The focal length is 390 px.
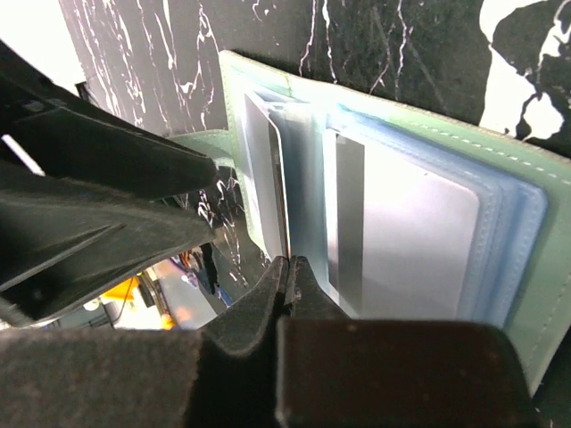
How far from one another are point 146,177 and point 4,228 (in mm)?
63

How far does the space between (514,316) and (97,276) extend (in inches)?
5.93

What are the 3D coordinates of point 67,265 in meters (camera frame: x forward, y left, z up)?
(0.158, 0.086, -0.020)

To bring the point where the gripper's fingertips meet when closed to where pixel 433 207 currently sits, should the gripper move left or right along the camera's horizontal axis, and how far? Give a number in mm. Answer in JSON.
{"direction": "right", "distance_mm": 35}

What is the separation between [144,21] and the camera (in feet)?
0.832

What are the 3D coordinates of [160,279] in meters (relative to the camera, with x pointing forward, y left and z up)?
(0.757, 0.240, -0.126)

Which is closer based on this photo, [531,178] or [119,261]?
[531,178]

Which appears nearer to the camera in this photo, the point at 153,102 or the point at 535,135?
the point at 535,135

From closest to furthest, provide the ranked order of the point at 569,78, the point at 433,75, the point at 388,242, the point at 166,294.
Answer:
1. the point at 569,78
2. the point at 433,75
3. the point at 388,242
4. the point at 166,294

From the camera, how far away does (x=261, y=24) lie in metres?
0.143

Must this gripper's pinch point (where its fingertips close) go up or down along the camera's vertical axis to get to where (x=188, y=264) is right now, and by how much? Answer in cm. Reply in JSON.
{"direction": "down", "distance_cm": 3.5}

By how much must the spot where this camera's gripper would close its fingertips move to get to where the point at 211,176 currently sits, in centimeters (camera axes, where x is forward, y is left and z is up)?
(4.7, 3.8, 3.8)

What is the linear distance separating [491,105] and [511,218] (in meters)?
0.025

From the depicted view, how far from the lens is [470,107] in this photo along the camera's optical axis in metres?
0.086

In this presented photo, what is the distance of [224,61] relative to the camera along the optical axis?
0.570ft

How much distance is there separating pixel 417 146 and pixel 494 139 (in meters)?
0.019

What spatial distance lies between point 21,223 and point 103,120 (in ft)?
0.184

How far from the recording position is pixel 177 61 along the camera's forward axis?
9.09 inches

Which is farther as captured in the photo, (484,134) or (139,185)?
(139,185)

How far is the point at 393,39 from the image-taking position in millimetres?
96

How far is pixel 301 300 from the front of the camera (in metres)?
0.094

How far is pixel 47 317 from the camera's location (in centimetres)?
15.7

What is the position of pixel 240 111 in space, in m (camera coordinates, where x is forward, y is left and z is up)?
(0.173, 0.020, 0.045)

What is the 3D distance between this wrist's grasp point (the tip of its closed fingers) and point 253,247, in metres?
0.097

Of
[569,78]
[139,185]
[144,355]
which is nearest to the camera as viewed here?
[144,355]

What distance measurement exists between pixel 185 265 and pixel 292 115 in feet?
1.125

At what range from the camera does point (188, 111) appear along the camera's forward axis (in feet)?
0.811
